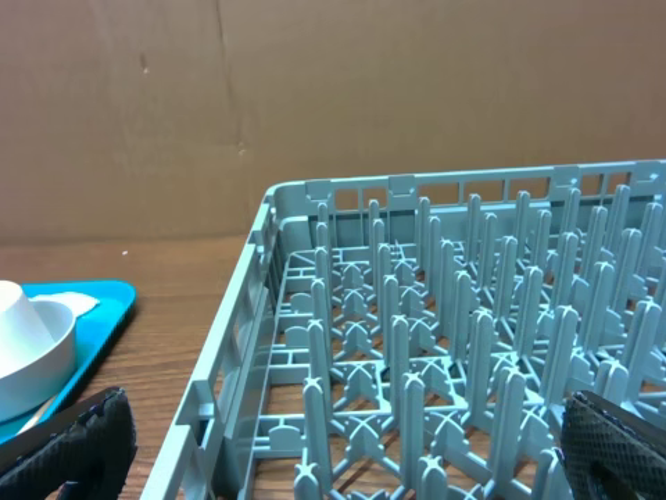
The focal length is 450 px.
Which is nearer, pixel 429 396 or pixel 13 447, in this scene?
pixel 13 447

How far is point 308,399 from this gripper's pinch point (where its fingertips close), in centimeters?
14.4

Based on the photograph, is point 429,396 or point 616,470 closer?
point 616,470

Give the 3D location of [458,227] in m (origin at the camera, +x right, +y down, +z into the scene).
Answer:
(0.134, -0.024, 0.476)

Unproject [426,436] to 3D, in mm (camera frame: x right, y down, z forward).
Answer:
(61, 122, 291)

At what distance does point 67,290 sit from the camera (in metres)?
0.50

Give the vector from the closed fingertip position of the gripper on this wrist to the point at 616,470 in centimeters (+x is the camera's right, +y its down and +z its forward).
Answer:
(4.6, 0.3, -2.0)

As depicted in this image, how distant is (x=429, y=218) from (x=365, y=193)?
0.09 meters

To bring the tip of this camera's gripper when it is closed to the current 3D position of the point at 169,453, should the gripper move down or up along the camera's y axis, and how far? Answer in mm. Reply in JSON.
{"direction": "down", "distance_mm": 52}

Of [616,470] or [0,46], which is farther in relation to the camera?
[0,46]

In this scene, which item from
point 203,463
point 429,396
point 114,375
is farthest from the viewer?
point 114,375

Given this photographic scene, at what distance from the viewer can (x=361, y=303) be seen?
1.378ft

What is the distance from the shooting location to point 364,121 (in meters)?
0.57

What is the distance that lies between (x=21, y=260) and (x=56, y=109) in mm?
210

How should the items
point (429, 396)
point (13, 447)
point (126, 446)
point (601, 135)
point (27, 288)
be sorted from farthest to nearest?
point (601, 135)
point (27, 288)
point (429, 396)
point (126, 446)
point (13, 447)

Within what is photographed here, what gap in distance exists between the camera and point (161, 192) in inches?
24.59

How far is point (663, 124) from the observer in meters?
0.56

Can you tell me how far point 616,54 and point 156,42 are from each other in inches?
21.72

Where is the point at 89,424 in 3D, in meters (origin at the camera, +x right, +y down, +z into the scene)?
(-0.043, 0.031, 0.081)

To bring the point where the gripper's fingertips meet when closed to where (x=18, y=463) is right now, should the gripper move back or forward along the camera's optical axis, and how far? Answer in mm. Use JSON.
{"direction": "back", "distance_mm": 30}

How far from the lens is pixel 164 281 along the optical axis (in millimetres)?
540

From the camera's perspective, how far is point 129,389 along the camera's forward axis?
1.229 ft

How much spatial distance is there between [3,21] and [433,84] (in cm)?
51.7

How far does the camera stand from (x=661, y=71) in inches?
20.89

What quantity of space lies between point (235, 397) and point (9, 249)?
1.862 ft

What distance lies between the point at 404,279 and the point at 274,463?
228mm

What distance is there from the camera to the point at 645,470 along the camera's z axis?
6.8cm
